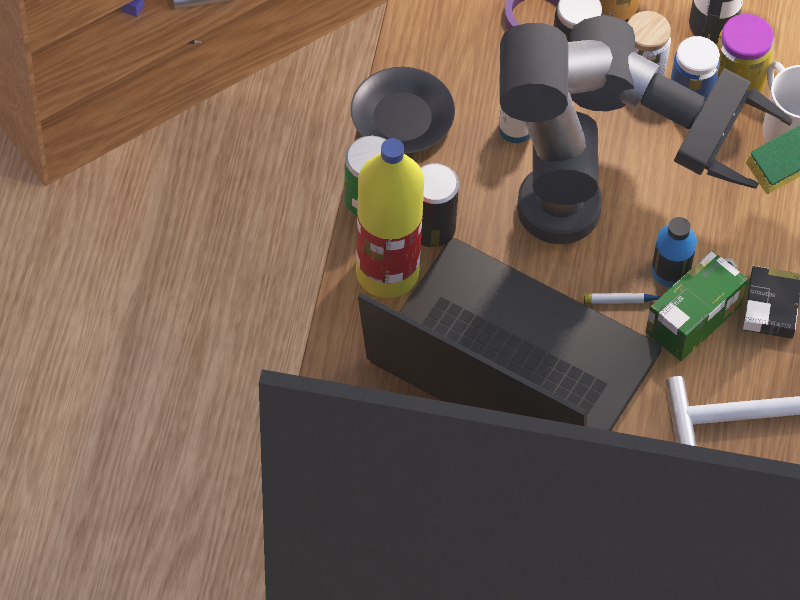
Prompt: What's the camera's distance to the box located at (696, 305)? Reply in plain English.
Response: 4.12 m from the camera.

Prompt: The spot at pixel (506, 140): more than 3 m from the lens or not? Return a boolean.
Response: True

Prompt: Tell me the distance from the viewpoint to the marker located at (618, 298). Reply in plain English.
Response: I'd say 4.19 m.

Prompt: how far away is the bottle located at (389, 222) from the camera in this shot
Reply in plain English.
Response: Roughly 4.02 m from the viewpoint.

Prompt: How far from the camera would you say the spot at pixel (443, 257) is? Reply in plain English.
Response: 4.22 m.

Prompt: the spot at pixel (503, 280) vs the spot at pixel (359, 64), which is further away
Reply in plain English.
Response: The spot at pixel (359, 64) is the more distant one.

